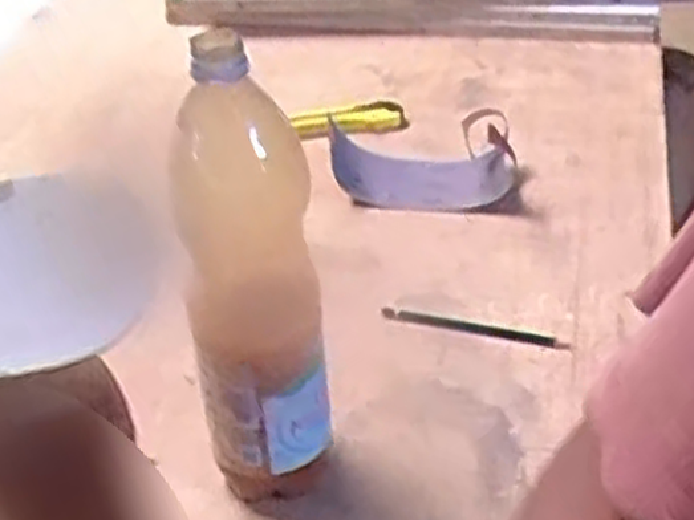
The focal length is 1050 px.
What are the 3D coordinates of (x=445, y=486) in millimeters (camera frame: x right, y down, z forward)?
(69, 159, 738)

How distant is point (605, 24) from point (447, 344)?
60.6 centimetres

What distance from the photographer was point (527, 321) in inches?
35.06

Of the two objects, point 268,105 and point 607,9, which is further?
point 607,9

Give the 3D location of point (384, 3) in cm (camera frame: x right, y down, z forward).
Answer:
(4.8, -32.8, 134.2)

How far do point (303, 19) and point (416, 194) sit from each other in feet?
1.212

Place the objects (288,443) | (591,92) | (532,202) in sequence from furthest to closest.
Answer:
1. (591,92)
2. (532,202)
3. (288,443)

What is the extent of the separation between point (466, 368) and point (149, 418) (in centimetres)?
25.5

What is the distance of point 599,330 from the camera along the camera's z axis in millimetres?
858

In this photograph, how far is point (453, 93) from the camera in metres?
1.188

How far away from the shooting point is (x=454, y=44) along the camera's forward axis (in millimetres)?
1307

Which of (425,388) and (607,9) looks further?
(607,9)

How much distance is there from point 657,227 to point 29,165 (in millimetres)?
878

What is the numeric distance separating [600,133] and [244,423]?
58.4 cm

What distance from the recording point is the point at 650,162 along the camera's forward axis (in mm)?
1042

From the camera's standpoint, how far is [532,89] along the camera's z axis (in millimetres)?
1171

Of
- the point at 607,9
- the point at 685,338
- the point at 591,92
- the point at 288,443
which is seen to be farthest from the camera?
the point at 607,9

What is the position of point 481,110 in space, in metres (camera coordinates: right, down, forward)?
(0.135, -0.151, 1.057)

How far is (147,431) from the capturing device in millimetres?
781

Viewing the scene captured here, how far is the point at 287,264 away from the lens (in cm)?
66.1

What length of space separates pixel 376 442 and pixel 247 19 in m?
0.663

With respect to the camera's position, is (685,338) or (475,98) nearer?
(685,338)

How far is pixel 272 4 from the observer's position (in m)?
1.324
